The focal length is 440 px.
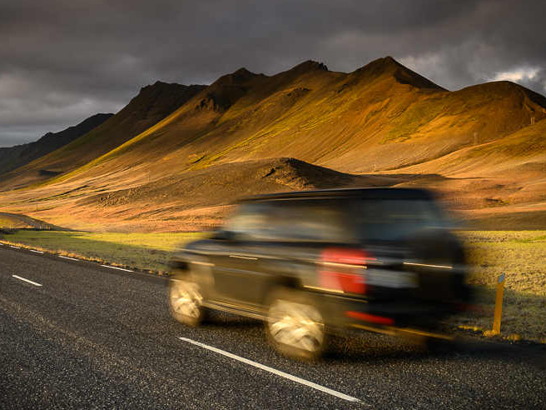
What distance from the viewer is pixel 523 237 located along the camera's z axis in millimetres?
26931

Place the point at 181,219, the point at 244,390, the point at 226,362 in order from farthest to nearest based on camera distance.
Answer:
the point at 181,219 → the point at 226,362 → the point at 244,390

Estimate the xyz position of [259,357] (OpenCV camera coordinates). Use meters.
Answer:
(-0.19, 1.97, 5.67)

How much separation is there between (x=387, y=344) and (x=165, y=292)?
543 centimetres

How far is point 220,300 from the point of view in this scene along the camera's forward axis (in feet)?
22.2

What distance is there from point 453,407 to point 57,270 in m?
12.5

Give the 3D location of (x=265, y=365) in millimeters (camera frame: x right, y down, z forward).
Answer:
(-104, 1967, 5369)

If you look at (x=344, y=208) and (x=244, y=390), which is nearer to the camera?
(x=244, y=390)

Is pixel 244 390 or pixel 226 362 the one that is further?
pixel 226 362

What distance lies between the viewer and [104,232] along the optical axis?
1945 inches

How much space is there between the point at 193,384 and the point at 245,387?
58 cm

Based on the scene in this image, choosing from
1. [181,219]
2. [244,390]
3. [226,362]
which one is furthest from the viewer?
[181,219]

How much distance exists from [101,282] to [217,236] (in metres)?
5.48

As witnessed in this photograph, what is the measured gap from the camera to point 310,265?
18.0 ft

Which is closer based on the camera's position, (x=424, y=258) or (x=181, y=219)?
(x=424, y=258)

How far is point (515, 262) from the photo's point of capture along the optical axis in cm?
1686

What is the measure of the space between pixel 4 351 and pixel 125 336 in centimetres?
163

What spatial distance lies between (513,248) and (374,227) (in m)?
18.8

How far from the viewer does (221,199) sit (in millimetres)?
75956

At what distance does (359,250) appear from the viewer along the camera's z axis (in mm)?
5204

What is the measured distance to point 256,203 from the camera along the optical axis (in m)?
6.88

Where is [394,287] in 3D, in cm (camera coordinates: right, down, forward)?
(137, 96, 521)

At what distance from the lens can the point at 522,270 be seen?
49.3 ft
